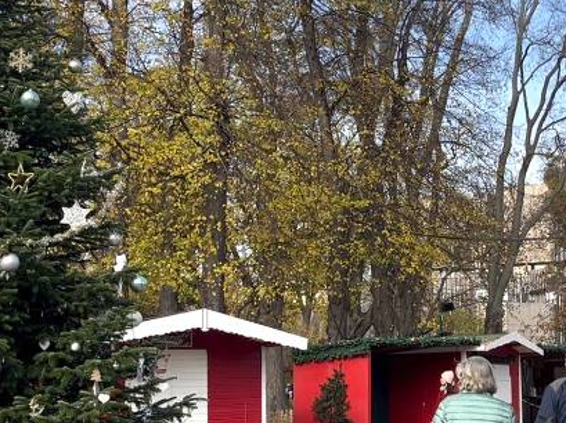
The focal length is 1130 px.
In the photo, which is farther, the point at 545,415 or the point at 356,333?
the point at 356,333

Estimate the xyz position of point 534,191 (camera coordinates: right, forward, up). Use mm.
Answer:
(12828, 57271, 1022)

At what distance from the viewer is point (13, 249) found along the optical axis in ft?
29.1

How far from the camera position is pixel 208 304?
84.4 ft

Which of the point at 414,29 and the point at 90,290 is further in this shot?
the point at 414,29

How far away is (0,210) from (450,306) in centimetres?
2325

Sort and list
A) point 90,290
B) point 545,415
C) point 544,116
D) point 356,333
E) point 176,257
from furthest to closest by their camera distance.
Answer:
point 544,116 > point 356,333 > point 176,257 > point 90,290 > point 545,415

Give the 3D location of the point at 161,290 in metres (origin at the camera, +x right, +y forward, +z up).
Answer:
(-2.84, 26.37, -1.86)

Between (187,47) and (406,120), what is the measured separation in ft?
20.3

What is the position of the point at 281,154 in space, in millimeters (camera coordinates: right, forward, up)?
(-29, 25196, 1279)

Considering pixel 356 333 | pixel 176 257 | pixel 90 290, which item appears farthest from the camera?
pixel 356 333

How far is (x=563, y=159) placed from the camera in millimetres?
36971

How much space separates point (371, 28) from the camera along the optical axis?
28916 millimetres

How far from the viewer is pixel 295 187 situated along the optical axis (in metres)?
24.6

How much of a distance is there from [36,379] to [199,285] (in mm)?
15751

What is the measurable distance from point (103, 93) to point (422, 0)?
35.8ft

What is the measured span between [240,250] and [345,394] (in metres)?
4.72

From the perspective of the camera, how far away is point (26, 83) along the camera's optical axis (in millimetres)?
9577

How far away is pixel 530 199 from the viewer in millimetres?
49139

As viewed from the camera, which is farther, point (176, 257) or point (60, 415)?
point (176, 257)

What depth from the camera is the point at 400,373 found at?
2648 cm

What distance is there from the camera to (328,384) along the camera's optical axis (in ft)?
76.5

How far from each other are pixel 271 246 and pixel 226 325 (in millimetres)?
5827
